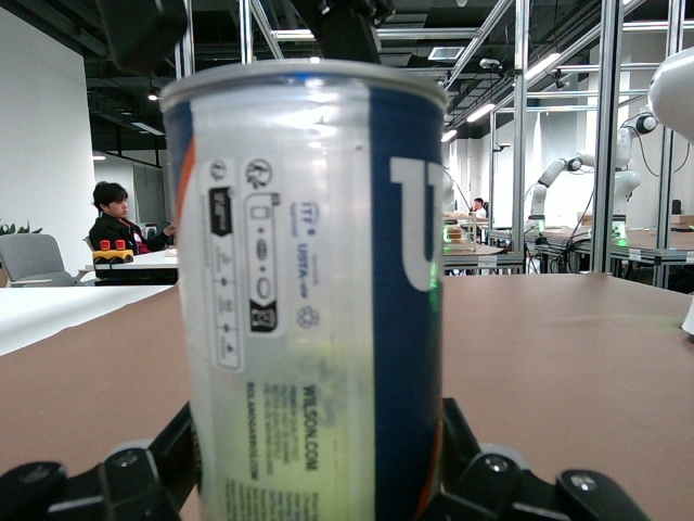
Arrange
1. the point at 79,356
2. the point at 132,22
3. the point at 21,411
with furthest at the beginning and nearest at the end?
1. the point at 79,356
2. the point at 21,411
3. the point at 132,22

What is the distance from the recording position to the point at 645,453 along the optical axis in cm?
31.3

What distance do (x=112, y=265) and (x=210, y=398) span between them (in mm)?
1964

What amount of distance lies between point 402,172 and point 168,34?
5.73 inches

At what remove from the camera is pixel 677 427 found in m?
0.35

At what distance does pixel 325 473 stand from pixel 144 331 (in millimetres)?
688

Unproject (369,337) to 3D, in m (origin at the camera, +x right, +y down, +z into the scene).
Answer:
(0.005, 0.017, 0.101)

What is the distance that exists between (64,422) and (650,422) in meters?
0.52

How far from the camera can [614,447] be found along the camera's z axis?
1.052 ft

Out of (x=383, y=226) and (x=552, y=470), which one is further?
(x=552, y=470)

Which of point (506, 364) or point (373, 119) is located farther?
point (506, 364)

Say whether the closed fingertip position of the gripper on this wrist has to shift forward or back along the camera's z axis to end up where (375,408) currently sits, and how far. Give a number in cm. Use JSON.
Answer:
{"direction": "back", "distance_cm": 6.2}

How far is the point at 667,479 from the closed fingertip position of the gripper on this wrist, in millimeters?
268

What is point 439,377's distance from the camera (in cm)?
11.8

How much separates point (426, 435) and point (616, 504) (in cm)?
4.4

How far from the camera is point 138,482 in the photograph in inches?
3.84

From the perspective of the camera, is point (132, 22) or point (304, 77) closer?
point (304, 77)

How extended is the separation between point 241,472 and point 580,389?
42.7 centimetres

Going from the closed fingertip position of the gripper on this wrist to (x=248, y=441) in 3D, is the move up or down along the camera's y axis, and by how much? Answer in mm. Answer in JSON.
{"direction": "up", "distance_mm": 19}

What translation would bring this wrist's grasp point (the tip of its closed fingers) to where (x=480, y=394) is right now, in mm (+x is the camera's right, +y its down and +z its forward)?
(143, 69, 260)

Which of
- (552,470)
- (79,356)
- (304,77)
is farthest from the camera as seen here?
(79,356)

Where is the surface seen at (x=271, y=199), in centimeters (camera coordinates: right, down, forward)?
(-1.7, -1.5, 9.4)

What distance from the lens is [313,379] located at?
9.9 centimetres

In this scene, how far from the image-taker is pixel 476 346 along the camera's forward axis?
0.57 metres

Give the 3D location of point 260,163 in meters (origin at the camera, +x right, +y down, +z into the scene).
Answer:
(-0.020, -0.022, 0.092)

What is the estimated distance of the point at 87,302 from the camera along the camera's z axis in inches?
38.31

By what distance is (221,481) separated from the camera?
10.7cm
